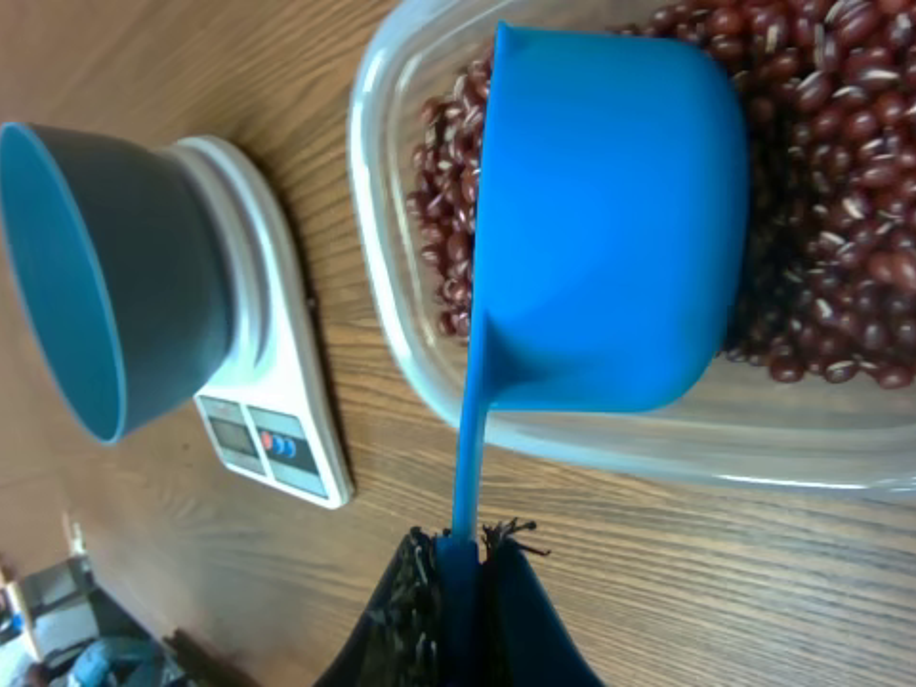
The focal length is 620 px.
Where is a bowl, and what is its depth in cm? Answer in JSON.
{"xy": [857, 439], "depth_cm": 10.9}
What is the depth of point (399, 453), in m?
0.32
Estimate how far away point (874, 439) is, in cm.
10.7
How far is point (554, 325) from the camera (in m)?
0.11
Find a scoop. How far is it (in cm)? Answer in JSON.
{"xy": [611, 180], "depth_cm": 10.5}
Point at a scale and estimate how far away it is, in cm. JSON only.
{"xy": [264, 403], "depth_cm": 37.0}
